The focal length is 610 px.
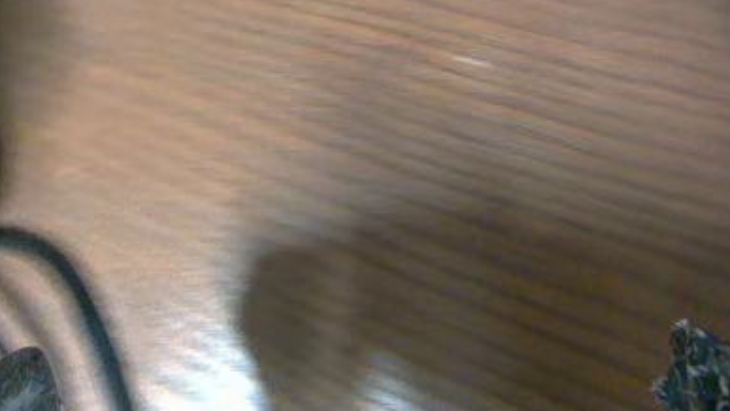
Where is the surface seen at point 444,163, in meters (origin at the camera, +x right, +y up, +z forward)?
(0.016, 0.009, 0.123)

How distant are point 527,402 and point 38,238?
11.9 cm

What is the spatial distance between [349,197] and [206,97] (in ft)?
0.139

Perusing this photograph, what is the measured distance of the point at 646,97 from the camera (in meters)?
0.114

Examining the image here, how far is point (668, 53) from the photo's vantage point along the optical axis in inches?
4.49

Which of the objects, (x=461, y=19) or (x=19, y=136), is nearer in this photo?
(x=461, y=19)

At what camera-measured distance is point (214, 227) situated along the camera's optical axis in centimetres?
13.6

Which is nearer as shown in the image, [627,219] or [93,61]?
[627,219]

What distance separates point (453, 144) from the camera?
0.123 metres

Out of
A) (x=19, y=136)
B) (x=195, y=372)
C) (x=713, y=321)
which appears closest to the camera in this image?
(x=713, y=321)

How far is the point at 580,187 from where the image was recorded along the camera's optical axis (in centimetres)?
11.6

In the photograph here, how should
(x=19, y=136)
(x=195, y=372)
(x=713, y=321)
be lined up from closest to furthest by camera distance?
(x=713, y=321) < (x=195, y=372) < (x=19, y=136)

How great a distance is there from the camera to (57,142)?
0.150 m

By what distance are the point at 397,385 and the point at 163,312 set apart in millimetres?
55

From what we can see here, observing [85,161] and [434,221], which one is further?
[85,161]

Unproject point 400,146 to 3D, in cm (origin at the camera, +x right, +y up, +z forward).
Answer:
(0.7, 1.2, 12.6)

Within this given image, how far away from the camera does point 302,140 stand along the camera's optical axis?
0.132 m

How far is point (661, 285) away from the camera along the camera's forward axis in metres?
0.111

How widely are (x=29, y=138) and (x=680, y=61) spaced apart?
150 millimetres

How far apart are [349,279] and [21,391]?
62 mm

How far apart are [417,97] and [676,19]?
0.050 metres

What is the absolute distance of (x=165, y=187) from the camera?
140 mm

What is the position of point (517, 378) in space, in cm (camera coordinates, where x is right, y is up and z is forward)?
(2.8, -3.2, 11.6)
